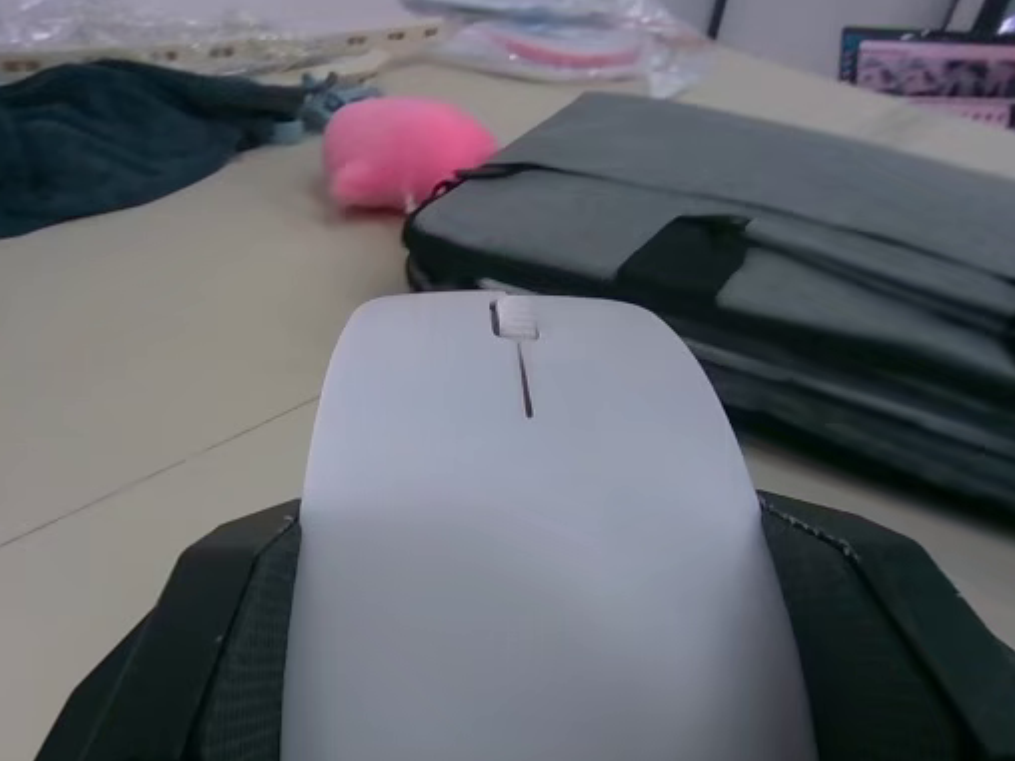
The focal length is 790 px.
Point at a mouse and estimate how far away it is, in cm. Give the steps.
Pixel: (546, 714)
Edges: (292, 613), (786, 613)
Apparent span = 786 - 292 = 494 px
True span ≈ 5.2 cm
Depth = focal length × true span / apparent span = 790 × 5.2 / 494 = 8.3 cm
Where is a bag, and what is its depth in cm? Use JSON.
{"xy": [898, 314], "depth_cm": 27.4}
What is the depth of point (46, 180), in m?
0.40
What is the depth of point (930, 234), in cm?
34.1
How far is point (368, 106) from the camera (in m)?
0.44
